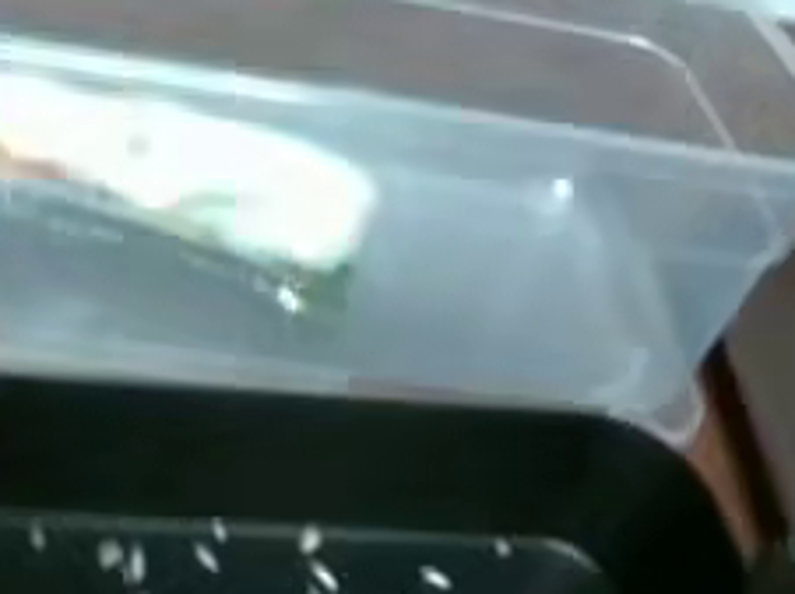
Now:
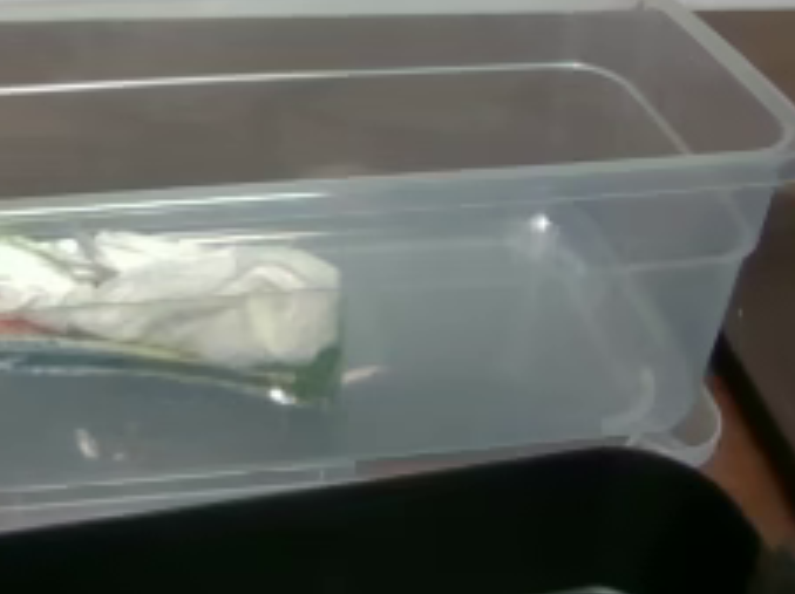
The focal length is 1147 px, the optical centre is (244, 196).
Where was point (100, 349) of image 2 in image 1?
[123, 215]
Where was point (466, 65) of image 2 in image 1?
[531, 16]
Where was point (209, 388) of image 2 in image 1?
[219, 275]
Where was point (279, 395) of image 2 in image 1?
[288, 297]
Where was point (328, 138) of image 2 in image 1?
[378, 58]
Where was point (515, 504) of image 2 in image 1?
[497, 447]
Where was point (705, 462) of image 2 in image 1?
[686, 450]
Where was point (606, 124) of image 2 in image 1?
[653, 106]
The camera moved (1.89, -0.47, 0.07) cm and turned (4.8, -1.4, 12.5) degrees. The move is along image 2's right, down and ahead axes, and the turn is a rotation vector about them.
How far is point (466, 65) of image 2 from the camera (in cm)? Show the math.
Same point in image 1: (531, 16)
Lens distortion: small
With the camera's turn undone = (531, 16) rotated by (-4.8, 1.4, -12.5) degrees = (522, 52)
Shift in x = 522 - 466 = 56 px
Pixels from centre = 522 - 244 = 278 px
Depth = (focal length * move right - pixels from centre * move ahead) / shift = (1147 * 1.89 - 278 * 0.07) / 56 = (2167.83 - 19.46) / 56 = 2148.37 / 56 = 38.4 cm
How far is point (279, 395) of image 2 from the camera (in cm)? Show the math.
Same point in image 1: (288, 297)
Lens distortion: small
With the camera's turn undone = (288, 297) rotated by (-4.8, 1.4, -12.5) degrees = (348, 379)
Shift in x = 348 - 279 = 69 px
Pixels from centre = 348 - 244 = 104 px
Depth = (focal length * move right - pixels from centre * move ahead) / shift = (1147 * 1.89 - 104 * 0.07) / 69 = (2167.83 - 7.28) / 69 = 2160.55 / 69 = 31.3 cm
